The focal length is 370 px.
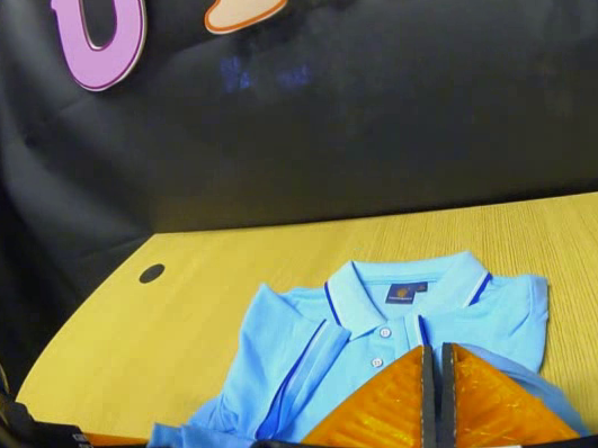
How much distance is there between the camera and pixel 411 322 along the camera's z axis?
0.293 metres

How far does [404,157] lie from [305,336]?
26.2cm

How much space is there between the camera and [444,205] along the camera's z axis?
1.449 feet

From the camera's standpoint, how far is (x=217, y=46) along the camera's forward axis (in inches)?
16.03

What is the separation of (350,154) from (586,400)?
391 millimetres

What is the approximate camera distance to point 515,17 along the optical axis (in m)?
0.273

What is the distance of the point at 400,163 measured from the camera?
42.7 cm

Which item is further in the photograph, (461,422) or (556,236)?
(556,236)

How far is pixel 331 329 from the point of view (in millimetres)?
331

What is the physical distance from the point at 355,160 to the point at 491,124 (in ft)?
0.579

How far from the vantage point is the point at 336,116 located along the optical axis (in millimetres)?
418

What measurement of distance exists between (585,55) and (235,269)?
53.5 cm

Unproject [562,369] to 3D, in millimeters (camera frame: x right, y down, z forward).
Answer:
(176, 130, 191)

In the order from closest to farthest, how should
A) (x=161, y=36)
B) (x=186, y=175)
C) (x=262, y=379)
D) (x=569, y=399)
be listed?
(x=569, y=399) < (x=262, y=379) < (x=161, y=36) < (x=186, y=175)

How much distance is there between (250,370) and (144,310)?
23.2 cm

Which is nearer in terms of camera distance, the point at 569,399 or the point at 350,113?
the point at 569,399

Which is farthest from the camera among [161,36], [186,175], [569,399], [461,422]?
[186,175]

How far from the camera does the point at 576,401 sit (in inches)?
6.44

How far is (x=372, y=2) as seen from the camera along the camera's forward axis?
0.322 metres

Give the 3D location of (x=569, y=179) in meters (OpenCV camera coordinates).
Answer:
(0.333, -0.061, 0.354)

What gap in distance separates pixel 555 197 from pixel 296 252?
1.153 ft

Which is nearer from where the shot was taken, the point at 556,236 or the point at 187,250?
the point at 556,236

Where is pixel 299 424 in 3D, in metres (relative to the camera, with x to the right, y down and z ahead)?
(-0.017, 0.180, 0.251)
